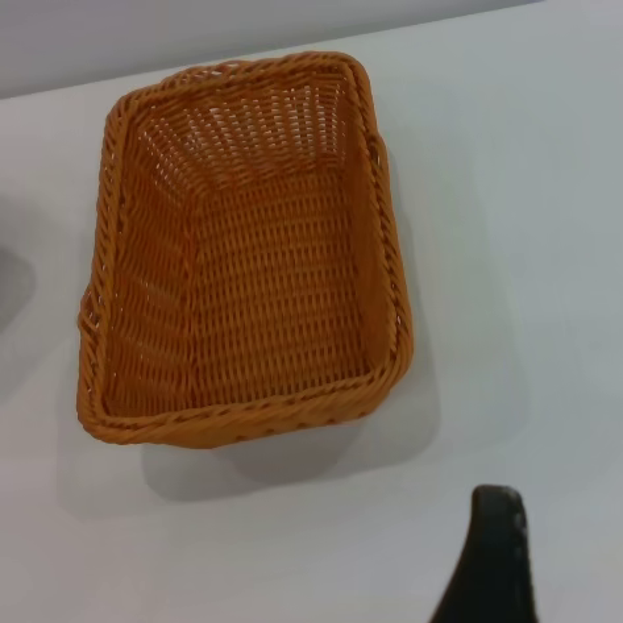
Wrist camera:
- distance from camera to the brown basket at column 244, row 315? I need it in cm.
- 60.0 cm.
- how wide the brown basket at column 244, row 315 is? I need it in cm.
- 20.3 cm.
